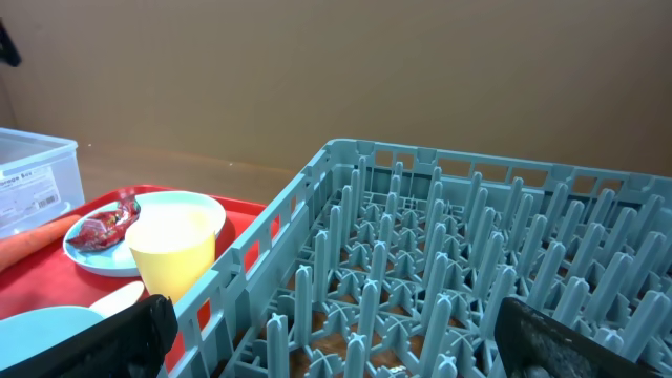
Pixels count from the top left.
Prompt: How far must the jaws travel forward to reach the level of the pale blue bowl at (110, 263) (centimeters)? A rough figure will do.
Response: Approx. 24 cm.

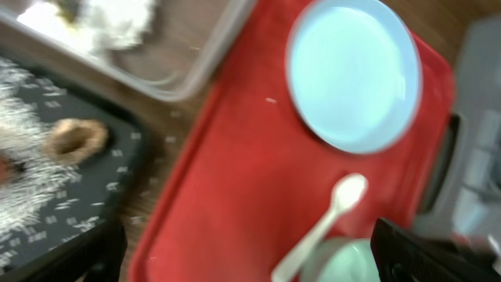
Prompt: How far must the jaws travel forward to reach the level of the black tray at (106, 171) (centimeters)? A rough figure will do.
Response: Approx. 12 cm.

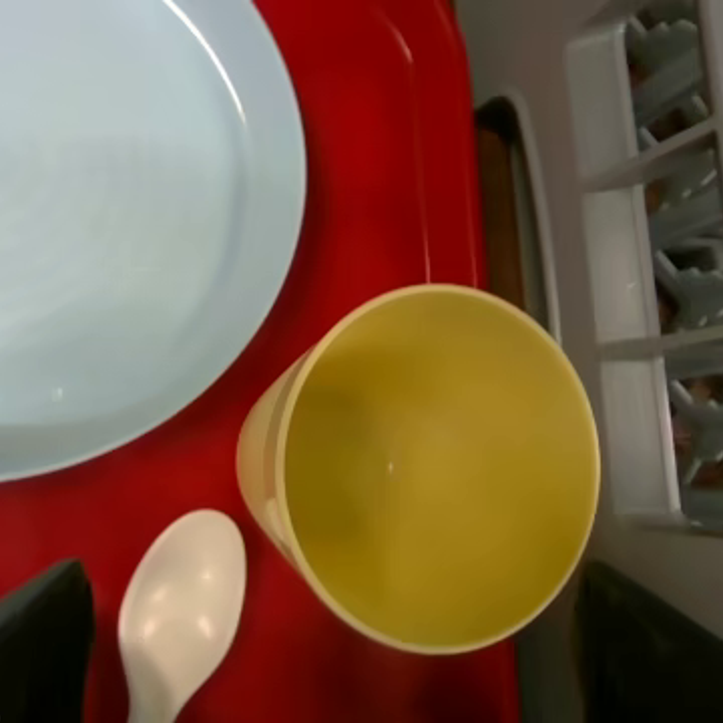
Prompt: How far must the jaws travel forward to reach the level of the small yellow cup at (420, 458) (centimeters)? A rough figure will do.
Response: Approx. 9 cm.

